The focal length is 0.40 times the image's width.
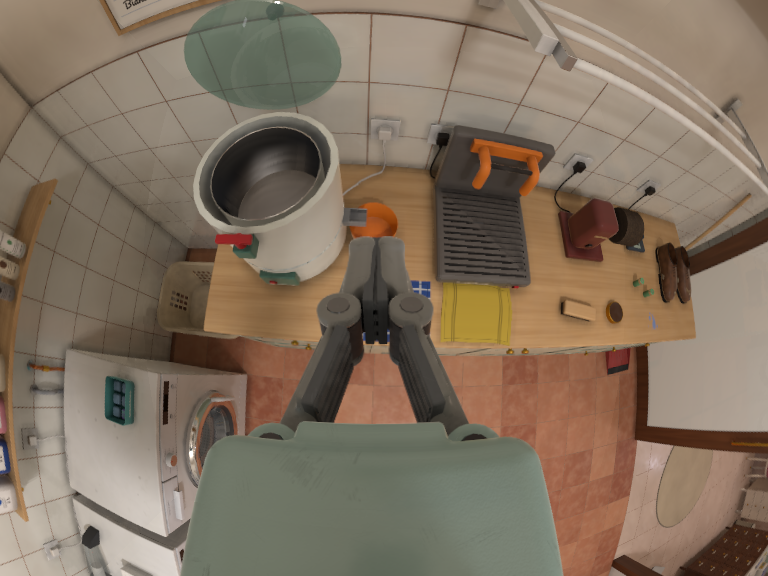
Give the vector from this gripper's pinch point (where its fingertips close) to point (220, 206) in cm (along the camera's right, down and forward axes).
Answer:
(-36.2, -17.6, 46.7)

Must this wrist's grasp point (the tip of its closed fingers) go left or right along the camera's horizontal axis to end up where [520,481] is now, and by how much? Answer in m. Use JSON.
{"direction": "right", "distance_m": 0.028}

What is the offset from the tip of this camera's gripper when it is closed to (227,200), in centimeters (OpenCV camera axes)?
(-38.5, -21.1, 53.7)

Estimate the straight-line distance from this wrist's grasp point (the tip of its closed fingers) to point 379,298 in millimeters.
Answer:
32

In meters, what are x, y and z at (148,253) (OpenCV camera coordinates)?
(-1.289, -0.189, 1.332)

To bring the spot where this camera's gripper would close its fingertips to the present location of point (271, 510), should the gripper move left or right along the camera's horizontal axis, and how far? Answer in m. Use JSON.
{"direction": "left", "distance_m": 0.016}

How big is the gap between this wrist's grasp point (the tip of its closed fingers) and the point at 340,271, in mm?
755

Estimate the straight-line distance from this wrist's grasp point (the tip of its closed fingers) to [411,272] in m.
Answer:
0.761

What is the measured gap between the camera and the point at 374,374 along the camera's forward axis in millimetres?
1626

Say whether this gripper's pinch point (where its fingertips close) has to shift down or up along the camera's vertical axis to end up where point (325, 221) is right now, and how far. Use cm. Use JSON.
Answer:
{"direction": "up", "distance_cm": 13.9}

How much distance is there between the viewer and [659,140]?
2.057ft

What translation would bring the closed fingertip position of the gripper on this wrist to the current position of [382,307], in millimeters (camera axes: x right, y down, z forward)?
(3, 12, -29)

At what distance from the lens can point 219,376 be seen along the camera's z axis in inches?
47.84

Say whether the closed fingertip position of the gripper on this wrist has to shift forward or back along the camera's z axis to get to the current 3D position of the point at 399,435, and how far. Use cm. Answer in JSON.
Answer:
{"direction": "back", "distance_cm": 7.8}

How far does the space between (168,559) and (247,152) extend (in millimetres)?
1352

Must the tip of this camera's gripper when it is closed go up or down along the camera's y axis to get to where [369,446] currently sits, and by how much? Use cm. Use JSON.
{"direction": "down", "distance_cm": 3.7}

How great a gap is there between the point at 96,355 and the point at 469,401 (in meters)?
1.839

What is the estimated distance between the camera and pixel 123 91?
0.532 m

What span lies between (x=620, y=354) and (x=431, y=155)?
1.971 m

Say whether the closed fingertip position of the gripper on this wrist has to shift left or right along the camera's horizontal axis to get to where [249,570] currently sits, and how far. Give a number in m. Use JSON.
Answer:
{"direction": "left", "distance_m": 0.019}
